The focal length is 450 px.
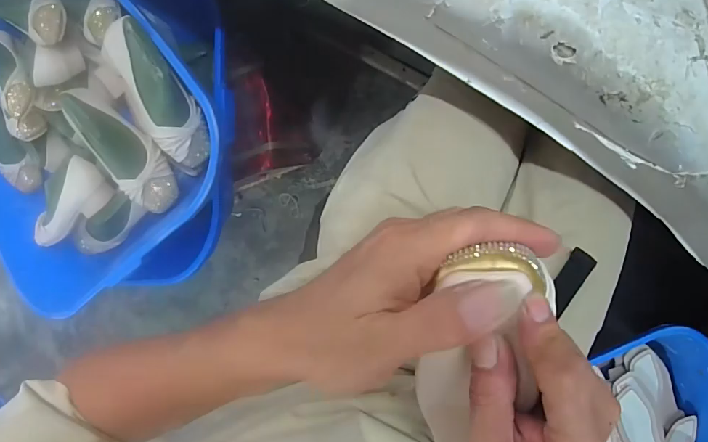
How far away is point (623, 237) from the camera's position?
0.384 meters

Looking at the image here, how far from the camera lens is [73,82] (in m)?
0.606

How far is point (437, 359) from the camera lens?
0.228m

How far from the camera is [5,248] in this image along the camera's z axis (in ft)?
2.247

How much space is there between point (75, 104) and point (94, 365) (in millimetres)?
436

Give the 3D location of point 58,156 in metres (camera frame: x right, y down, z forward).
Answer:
(-0.541, -0.125, 0.692)

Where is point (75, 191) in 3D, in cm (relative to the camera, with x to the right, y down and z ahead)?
(-42.6, -4.7, 59.3)

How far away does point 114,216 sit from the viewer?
0.651m

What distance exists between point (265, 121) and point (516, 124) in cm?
51.0

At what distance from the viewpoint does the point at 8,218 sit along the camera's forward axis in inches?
27.07

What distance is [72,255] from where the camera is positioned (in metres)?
0.722

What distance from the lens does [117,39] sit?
491mm

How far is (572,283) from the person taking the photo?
1.148 ft

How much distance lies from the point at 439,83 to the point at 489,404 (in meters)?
0.305

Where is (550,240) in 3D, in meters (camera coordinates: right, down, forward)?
(0.103, 0.010, 0.218)
